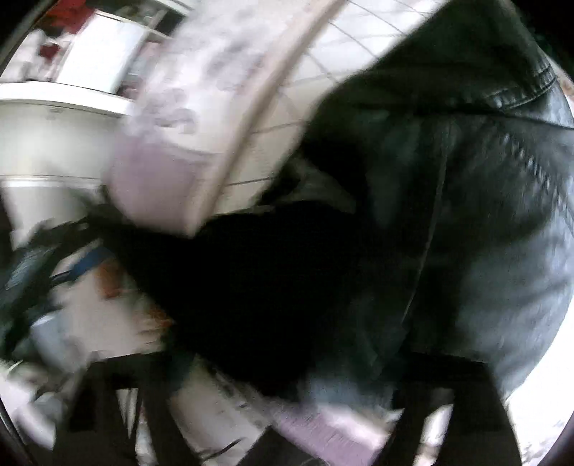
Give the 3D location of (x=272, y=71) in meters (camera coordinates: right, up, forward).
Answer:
(-0.019, 0.259, 0.258)

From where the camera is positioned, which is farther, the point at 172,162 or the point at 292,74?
the point at 172,162

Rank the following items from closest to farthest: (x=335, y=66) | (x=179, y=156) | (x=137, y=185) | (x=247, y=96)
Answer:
(x=335, y=66) → (x=247, y=96) → (x=179, y=156) → (x=137, y=185)

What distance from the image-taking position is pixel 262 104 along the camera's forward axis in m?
0.270

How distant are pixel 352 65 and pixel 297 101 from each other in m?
0.091

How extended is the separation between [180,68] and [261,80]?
1.299 feet

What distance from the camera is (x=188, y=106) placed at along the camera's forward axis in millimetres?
372

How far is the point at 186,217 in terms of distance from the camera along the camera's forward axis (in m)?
0.360

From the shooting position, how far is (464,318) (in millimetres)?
136

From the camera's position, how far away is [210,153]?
0.324m

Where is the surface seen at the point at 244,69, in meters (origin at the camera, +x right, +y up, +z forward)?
(-0.071, 0.301, 0.290)

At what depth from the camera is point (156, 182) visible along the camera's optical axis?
1.409 feet

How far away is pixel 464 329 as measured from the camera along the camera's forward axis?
0.135 meters

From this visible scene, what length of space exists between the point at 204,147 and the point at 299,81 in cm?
19.2

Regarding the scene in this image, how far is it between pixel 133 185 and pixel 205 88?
0.369 meters

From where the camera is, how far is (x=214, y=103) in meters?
0.325

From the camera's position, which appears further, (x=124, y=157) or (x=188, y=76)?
(x=124, y=157)
